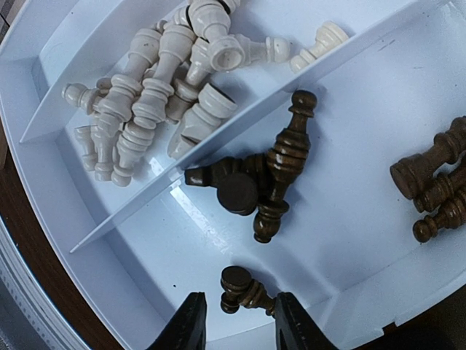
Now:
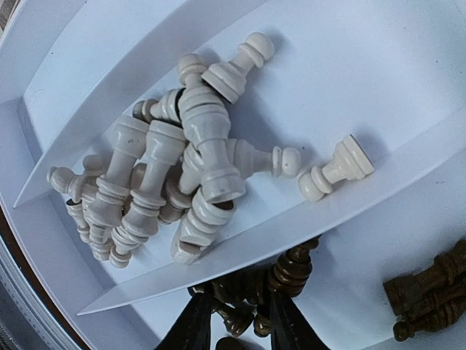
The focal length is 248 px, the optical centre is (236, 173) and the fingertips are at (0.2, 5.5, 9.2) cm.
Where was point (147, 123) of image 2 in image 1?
[160, 34]
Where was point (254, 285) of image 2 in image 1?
[253, 165]
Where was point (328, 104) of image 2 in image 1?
[307, 9]
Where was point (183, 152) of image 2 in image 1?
[191, 47]
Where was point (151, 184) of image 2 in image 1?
[163, 72]
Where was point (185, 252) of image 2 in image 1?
[185, 143]
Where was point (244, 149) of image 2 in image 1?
[241, 40]
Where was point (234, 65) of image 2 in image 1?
out of view
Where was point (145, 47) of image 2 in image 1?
out of view
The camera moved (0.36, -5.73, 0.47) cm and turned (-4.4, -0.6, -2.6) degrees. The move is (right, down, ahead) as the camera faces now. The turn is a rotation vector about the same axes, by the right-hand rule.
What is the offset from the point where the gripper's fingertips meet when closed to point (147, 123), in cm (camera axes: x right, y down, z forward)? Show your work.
In image 1: (160, 34)
Lens distortion: too large to triangulate
Depth ≈ 9.5 cm
Right of the camera ≈ -3.6 cm
Down from the camera ≈ -2.0 cm
Offset = (right, down, depth) - fingertips = (-3.6, -2.0, 9.5) - (0.2, 5.5, 9.2) = (-3.8, -7.5, 0.3) cm
Between the fingers? no
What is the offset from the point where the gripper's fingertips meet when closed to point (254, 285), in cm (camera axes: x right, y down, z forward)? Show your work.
In image 1: (253, 165)
Lens distortion: small
Without the rotation = (253, 165) rotated by (4.4, 0.6, 2.6) degrees = (256, 147)
Disparity in y = 147 - 285 = -138 px
Pixels from centre = 147 - 173 = -26 px
Depth = (focal length · move down - pixels from centre · move ahead) / disparity = (248 · (-5.73) - (-26) · 0.47) / (-138) = (-1421.04 - (-12.22)) / (-138) = -1408.82 / (-138) = 10.2 cm
Right of the camera ≈ 0.8 cm
Down from the camera ≈ 5.0 cm
Offset = (right, down, depth) - fingertips = (0.8, 5.0, 10.2) - (0.2, 5.5, 9.2) = (0.6, -0.5, 1.0) cm
Between the fingers? maybe
